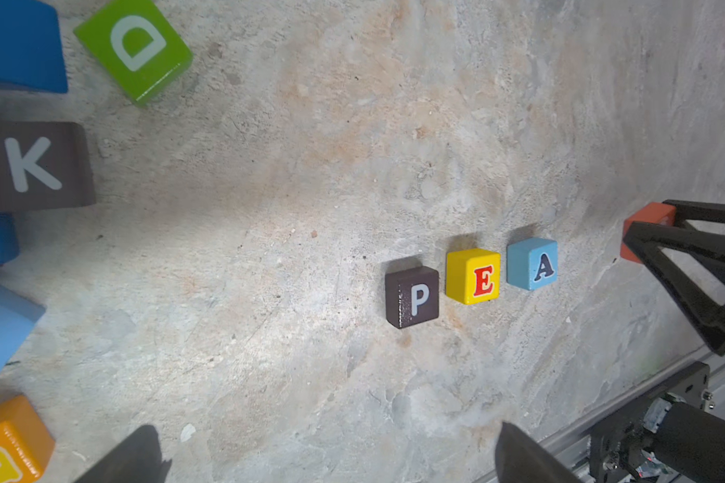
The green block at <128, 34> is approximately 2.8 cm in width.
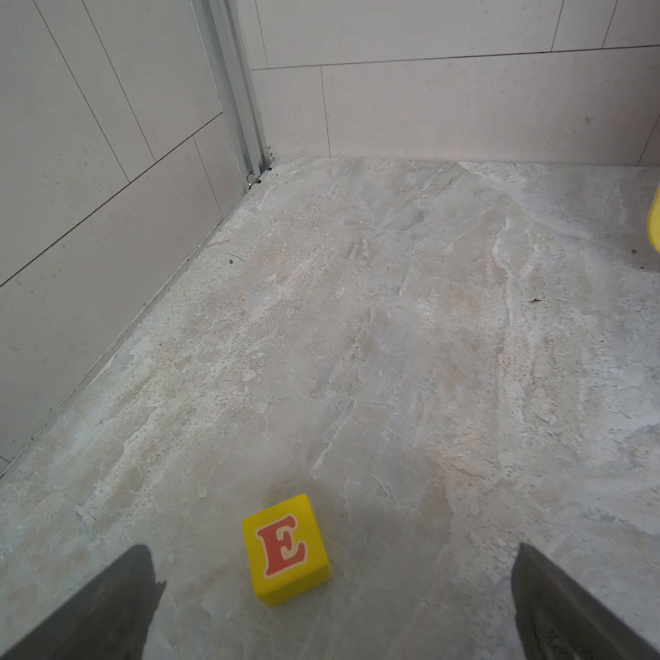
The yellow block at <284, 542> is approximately 2.8 cm in width.
